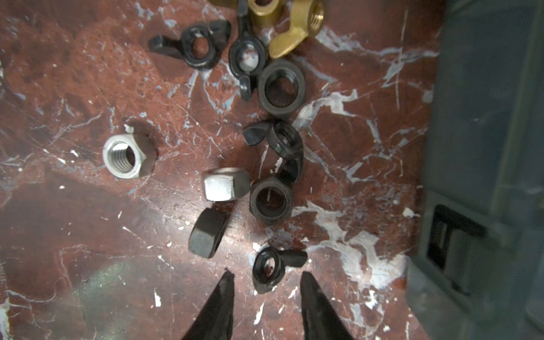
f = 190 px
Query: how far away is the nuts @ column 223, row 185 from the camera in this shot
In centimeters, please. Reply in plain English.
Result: The distance from the camera to the nuts @ column 223, row 185 is 9.4 cm.
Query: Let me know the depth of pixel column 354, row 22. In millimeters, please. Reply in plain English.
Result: The camera is separated from pixel column 354, row 22 by 95 mm.
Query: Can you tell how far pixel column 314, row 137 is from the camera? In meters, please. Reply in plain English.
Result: Relative to the camera, pixel column 314, row 137 sits at a depth of 0.107 m.
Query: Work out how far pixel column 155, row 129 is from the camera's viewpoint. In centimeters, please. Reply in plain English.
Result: The estimated depth of pixel column 155, row 129 from the camera is 11.5 cm.
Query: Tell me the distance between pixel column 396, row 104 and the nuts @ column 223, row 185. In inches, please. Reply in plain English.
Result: The real-world distance between pixel column 396, row 104 and the nuts @ column 223, row 185 is approximately 3.8 in.
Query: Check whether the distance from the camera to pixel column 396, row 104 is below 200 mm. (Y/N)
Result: Y
